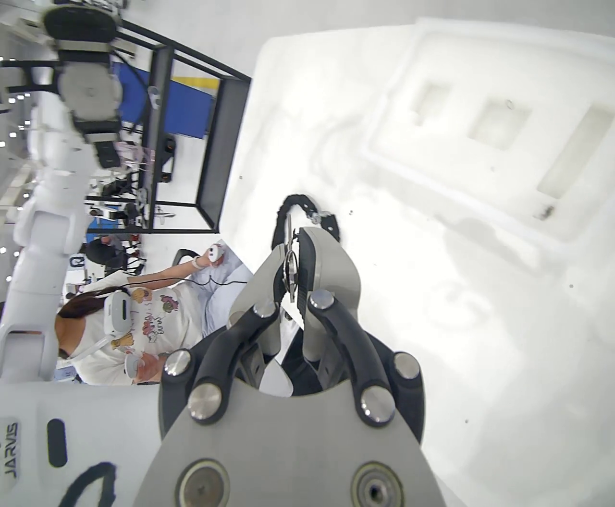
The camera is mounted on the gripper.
- Check if the lock located at x=315, y=218 is closer to camera than the spot at x=268, y=232.
- Yes
- Please determine how far apart the lock located at x=315, y=218 and the key located at x=290, y=269 are. Use a full sentence.
- Measured point to point, the lock located at x=315, y=218 and the key located at x=290, y=269 are 348 mm apart.
- Which one is less deep in the scene, the spot at x=482, y=78 or the key located at x=290, y=269? Use a full sentence.
- Out of the spot at x=482, y=78 and the key located at x=290, y=269, closest to the camera is the key located at x=290, y=269.
- What's the distance from my viewpoint to the spot at x=333, y=174? Use a full sentence.
- The picture puts the spot at x=333, y=174 at a depth of 456 mm.
- From the camera's point of view, how much farther is the spot at x=410, y=130 than the spot at x=74, y=124? Use a full sentence.
- The distance from the camera to the spot at x=410, y=130 exceeds that to the spot at x=74, y=124 by 90 mm.
